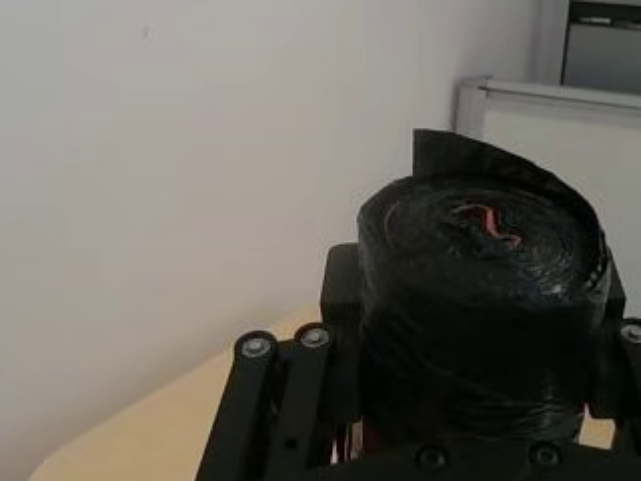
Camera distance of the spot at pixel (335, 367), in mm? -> Roughly 162 mm from the viewpoint.
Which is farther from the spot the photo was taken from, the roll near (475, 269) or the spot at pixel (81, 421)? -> It would be the spot at pixel (81, 421).
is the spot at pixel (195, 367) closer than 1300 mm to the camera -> yes
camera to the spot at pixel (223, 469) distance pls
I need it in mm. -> 144 mm, roughly.
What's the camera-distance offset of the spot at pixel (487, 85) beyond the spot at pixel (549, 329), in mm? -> That's about 763 mm.
